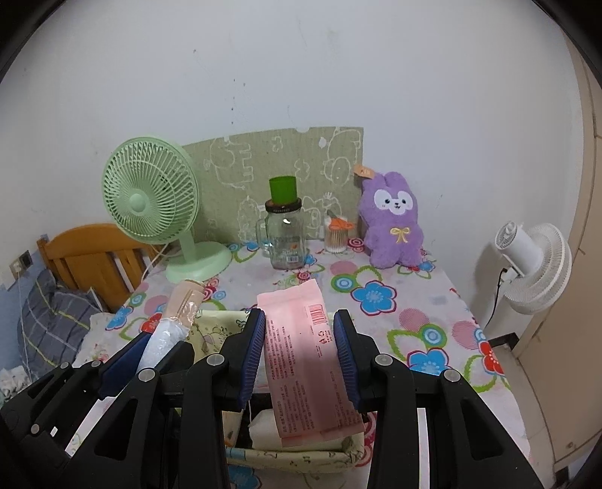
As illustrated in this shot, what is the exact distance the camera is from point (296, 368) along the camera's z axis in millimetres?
102

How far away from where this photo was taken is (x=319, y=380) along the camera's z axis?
0.097m

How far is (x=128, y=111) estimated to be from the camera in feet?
1.338

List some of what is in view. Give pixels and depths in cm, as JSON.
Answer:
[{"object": "pink tissue pack", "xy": [301, 354], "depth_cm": 10.7}]

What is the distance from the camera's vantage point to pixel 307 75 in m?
0.394

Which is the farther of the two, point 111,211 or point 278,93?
point 278,93

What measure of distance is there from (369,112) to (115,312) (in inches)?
46.31

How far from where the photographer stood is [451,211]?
53.8 cm

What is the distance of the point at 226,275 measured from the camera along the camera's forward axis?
1.572 feet

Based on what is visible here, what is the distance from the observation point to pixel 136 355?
0.341 ft

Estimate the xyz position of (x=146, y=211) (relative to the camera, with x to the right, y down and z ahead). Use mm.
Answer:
(-261, -78, 330)

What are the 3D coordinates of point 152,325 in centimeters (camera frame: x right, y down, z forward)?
(-26.9, 12.5, 35.0)

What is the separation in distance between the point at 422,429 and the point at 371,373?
21.3 cm

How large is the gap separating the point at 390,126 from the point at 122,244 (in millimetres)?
832

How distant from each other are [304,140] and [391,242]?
294 millimetres

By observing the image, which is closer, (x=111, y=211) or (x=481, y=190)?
(x=111, y=211)

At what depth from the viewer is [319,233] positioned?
594 millimetres

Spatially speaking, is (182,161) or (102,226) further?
(102,226)
